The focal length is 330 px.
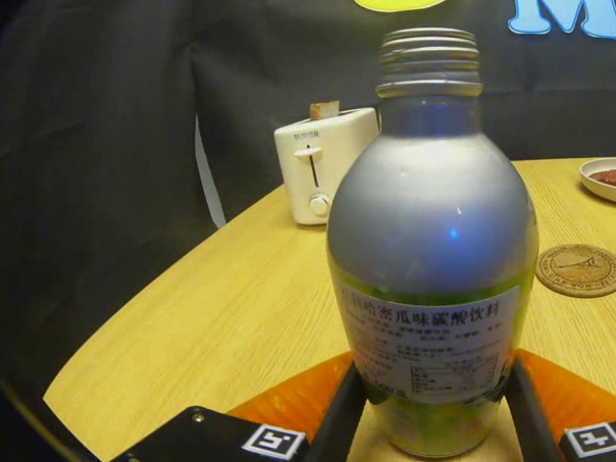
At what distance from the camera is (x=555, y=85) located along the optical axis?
544mm

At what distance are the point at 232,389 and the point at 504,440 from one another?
20.5 centimetres

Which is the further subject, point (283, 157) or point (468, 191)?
point (283, 157)

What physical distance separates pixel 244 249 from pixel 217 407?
0.304 m

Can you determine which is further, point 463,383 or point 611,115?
point 611,115

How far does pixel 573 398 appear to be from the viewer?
72 mm

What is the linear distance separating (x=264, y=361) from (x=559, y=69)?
857 millimetres

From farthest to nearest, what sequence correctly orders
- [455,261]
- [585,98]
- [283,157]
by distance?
[585,98]
[283,157]
[455,261]

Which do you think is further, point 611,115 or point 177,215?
point 177,215

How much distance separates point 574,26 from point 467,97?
85.1 centimetres

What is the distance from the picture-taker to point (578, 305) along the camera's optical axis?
201mm

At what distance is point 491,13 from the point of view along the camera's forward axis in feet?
1.749

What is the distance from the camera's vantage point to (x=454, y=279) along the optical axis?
7.1 centimetres

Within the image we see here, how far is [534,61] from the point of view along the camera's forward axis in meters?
0.542

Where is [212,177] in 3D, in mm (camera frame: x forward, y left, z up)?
(953, 291, 169)

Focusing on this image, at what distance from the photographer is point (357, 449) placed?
0.162m

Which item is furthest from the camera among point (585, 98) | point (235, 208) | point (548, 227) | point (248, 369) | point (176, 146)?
point (235, 208)

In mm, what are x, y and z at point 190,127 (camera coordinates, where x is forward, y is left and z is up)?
(848, 349, 305)

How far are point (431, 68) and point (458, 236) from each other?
49 mm

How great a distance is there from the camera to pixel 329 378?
0.123m

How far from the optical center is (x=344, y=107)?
74.9cm

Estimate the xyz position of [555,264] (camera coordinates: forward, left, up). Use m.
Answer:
(0.257, -0.234, -0.041)
